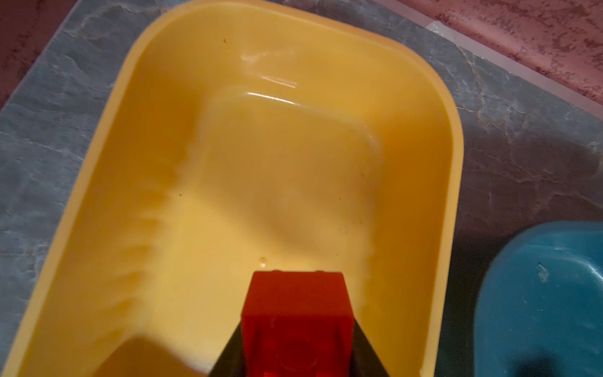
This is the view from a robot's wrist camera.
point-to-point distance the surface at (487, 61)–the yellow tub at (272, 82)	181 millimetres
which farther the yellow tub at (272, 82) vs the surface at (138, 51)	the yellow tub at (272, 82)
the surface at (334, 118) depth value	177 millimetres
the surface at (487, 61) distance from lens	204 millimetres
